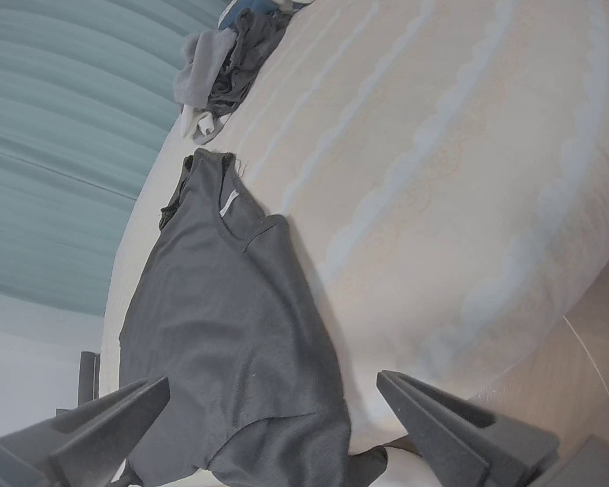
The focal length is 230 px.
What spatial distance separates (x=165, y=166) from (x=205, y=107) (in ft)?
1.719

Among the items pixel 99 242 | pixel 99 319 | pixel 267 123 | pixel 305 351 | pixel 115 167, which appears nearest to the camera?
pixel 305 351

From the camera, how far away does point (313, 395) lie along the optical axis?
0.358ft

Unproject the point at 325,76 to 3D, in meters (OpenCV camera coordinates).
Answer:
(0.027, -0.175, 0.216)

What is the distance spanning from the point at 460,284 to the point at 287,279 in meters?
0.099

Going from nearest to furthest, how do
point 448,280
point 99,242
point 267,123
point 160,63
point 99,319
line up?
point 448,280 < point 267,123 < point 160,63 < point 99,242 < point 99,319

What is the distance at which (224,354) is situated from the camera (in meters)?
0.176

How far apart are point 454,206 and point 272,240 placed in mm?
118

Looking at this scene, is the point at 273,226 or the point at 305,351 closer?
the point at 305,351

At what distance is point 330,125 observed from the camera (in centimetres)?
18.6

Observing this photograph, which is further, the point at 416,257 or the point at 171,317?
the point at 171,317

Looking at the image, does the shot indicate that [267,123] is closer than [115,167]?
Yes

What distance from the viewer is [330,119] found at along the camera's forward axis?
189 millimetres

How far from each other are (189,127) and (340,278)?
41.2 centimetres

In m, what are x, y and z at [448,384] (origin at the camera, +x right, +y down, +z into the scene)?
(0.067, 0.060, 0.084)

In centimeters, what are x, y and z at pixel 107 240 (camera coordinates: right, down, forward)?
(-165.4, -6.1, 150.3)

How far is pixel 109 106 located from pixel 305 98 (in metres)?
1.643

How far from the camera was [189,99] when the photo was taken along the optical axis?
31.6cm

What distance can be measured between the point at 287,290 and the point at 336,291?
32mm

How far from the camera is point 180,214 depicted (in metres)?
0.345

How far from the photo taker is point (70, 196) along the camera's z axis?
1148mm

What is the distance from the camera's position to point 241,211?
0.732 ft

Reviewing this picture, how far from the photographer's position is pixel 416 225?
11.5 cm
